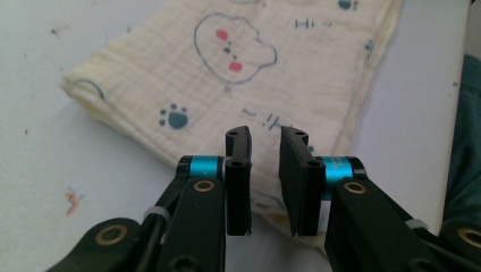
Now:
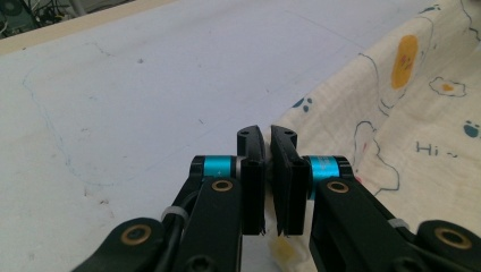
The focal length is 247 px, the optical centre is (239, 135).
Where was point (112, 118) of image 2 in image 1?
out of view
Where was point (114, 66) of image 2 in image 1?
out of view
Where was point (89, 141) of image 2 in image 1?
out of view
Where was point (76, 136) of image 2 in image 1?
out of view
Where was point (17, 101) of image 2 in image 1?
out of view
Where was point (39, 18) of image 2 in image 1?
out of view
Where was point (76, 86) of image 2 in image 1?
out of view
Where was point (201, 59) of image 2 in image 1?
out of view
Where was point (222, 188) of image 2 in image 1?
on the gripper
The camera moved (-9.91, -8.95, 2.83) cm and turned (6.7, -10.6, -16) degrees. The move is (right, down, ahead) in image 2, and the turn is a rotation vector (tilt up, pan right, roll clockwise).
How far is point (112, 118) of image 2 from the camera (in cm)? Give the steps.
In image 1: out of view, so can't triangulate
Depth by eye: about 19.3 cm
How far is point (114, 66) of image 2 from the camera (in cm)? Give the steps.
In image 1: out of view, so can't triangulate
Depth by eye: about 23.6 cm
